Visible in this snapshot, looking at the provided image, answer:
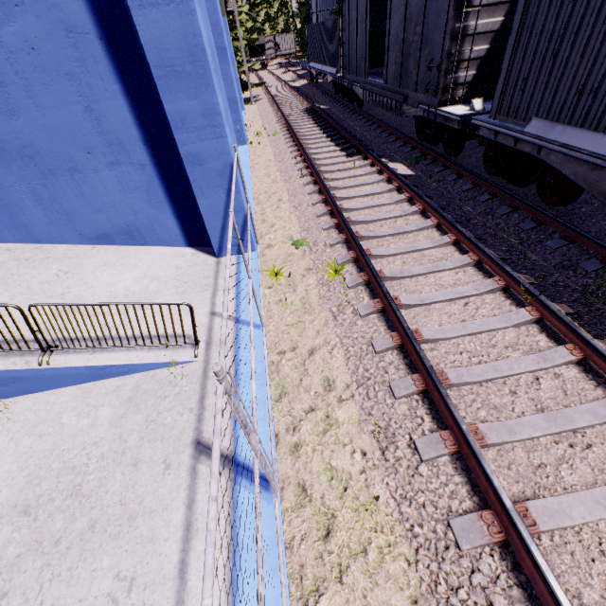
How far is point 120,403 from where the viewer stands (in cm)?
430

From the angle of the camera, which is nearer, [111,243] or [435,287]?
[435,287]

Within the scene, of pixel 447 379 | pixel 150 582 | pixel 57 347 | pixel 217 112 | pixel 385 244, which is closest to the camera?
pixel 150 582

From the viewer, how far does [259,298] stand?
572cm

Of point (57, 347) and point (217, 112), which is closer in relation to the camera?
point (57, 347)

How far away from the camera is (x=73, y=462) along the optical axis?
3736 mm

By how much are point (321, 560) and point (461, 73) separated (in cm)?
1136

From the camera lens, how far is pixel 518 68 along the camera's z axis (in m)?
6.48

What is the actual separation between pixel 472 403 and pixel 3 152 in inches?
341

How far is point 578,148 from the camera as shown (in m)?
5.39

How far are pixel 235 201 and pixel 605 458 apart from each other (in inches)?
260

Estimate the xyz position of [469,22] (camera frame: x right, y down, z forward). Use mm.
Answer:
(4289, -7246, 7820)

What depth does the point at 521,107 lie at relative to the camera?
663 cm

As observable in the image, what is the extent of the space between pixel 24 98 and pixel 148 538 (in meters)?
6.88

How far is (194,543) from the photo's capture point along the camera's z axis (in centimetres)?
299

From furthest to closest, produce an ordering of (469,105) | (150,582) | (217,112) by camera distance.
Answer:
1. (469,105)
2. (217,112)
3. (150,582)

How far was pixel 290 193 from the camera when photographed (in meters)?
9.48

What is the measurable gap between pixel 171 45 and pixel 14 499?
6386 millimetres

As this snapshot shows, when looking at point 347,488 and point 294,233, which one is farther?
point 294,233

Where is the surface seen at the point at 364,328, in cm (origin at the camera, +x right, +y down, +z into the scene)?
(97, 40, 483)

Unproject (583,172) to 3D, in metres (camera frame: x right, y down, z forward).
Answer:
(5.08, -2.36, 5.48)

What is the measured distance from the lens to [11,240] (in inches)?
257

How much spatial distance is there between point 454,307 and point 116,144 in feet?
22.1
